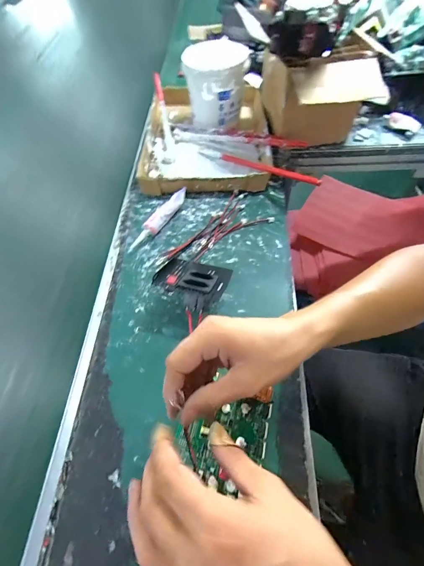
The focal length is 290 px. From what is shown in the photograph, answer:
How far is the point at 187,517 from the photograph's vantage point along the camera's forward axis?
0.534 ft

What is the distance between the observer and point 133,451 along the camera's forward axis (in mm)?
321

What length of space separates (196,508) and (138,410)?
0.195 metres

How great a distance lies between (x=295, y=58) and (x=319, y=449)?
2.089 ft

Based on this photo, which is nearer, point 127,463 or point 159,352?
point 127,463

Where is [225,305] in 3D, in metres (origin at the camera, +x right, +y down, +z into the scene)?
(0.019, 0.031, 0.404)

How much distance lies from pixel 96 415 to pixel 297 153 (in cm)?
55.6

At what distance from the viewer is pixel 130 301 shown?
1.365 feet

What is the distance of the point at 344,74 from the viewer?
0.464 m

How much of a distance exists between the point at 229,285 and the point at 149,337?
134 millimetres

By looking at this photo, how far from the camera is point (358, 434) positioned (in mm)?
497

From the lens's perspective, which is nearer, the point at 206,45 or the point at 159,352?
the point at 159,352

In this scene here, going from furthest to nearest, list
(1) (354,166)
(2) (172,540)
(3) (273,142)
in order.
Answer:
(1) (354,166) > (3) (273,142) > (2) (172,540)

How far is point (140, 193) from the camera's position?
1.767ft

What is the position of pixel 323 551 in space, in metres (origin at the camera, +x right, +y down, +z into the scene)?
(0.063, 0.152, 0.164)

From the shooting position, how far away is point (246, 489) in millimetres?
188

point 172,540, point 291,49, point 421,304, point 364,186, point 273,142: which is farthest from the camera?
point 364,186

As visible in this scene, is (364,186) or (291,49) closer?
(291,49)

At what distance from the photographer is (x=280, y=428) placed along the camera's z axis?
1.084 feet

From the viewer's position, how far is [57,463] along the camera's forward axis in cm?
32.2

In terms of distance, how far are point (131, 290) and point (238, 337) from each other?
0.244 metres

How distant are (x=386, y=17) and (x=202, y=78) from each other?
1.321ft

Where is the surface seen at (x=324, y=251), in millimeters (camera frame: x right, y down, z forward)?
(392, -108, 1008)
